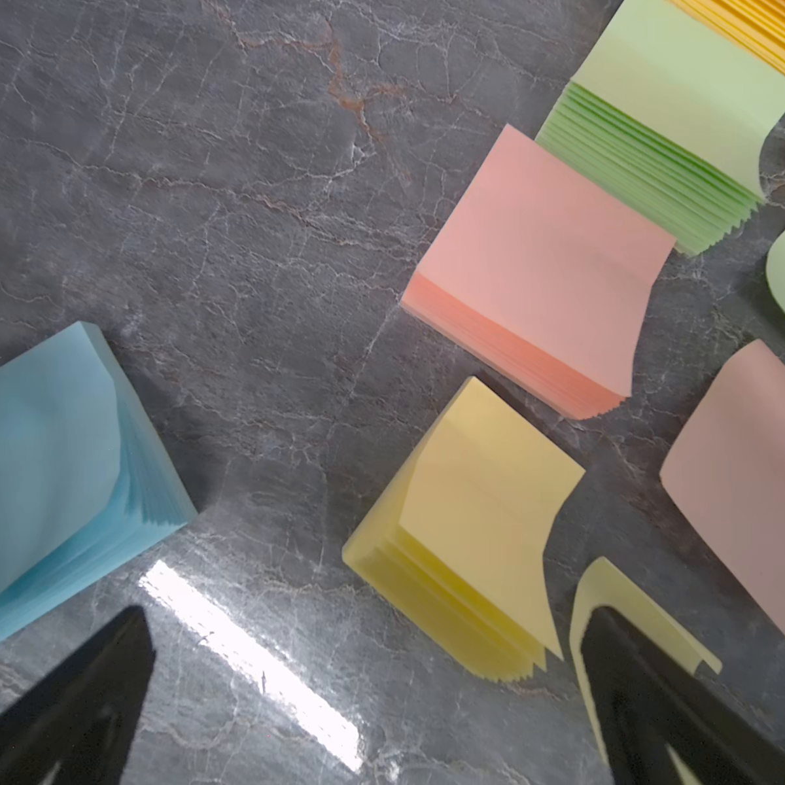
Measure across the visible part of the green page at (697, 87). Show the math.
True span ≈ 7.7 cm
Edges: (605, 30), (769, 132)
Apparent span = √((769 − 605)² + (132 − 30)²) = 193 px
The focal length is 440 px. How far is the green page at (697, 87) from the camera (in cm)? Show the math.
Depth = focal length × true span / apparent span = 440 × 7.7 / 193 = 17.6 cm
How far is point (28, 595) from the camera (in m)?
0.12
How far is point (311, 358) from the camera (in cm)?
17.2
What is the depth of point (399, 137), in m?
0.18
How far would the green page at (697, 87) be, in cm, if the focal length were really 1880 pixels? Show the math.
Depth = focal length × true span / apparent span = 1880 × 7.7 / 193 = 75.0 cm
